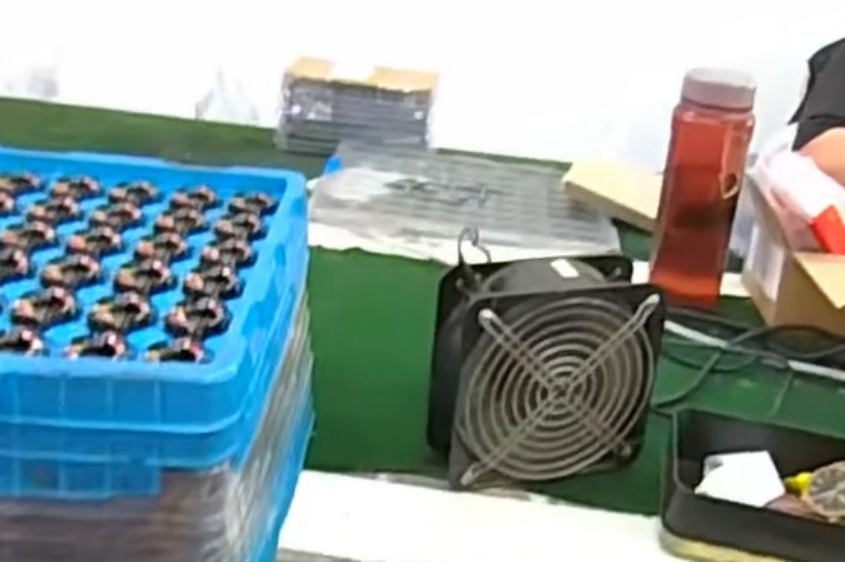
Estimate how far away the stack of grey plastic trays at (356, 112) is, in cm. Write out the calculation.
Edges: (280, 103), (430, 119)
Real span ≈ 20.5 cm
Span in pixels = √((430 - 280)² + (119 - 103)²) = 151 px
Focal length ≈ 980 px
Depth = focal length · real span / span in pixels = 980 · 20.5 / 151 = 133.0 cm
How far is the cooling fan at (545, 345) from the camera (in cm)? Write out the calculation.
Edges: (470, 232), (470, 487)
Real span ≈ 18.1 cm
Span in pixels = 487 - 232 = 255 px
Depth = focal length · real span / span in pixels = 980 · 18.1 / 255 = 69.6 cm
